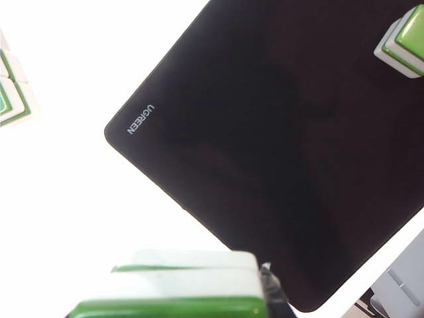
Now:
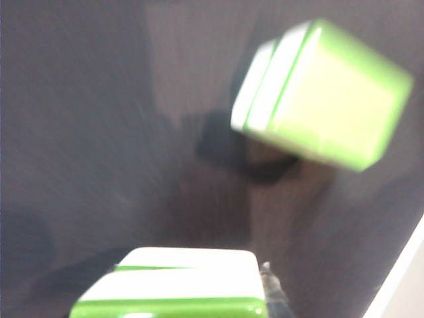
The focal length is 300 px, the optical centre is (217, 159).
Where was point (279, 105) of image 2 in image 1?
[399, 35]
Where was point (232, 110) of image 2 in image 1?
[374, 50]
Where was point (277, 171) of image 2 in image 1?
[393, 86]
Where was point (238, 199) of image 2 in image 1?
[368, 96]
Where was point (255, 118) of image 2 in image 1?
[387, 44]
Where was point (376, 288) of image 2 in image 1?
out of view
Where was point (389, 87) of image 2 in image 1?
out of view
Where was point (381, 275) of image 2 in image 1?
out of view
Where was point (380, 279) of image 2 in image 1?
out of view
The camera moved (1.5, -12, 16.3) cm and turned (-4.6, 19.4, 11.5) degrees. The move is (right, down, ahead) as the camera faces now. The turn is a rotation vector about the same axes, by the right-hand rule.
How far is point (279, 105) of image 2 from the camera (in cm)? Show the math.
Match in image 1: (399, 35)
Lens distortion: small
Without the rotation = (399, 35) rotated by (4.6, -19.4, -11.5) degrees = (258, 1)
Parallax in y = 1 - 105 = -104 px
Pixels from centre = 1 - 159 = -158 px
Depth = (focal length * move down - pixels from centre * move ahead) / parallax = (300 * (-12) - (-158) * 16.3) / (-104) = (-3600 - (-2575.4)) / (-104) = -1024.6 / (-104) = 9.9 cm
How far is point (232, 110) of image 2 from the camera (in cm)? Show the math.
Match in image 1: (374, 50)
Lens distortion: small
Without the rotation = (374, 50) rotated by (4.6, -19.4, -11.5) degrees = (239, 16)
Parallax in y = 16 - 110 = -94 px
Pixels from centre = 16 - 159 = -143 px
Depth = (focal length * move down - pixels from centre * move ahead) / parallax = (300 * (-12) - (-143) * 16.3) / (-94) = (-3600 - (-2330.9)) / (-94) = -1269.1 / (-94) = 13.5 cm
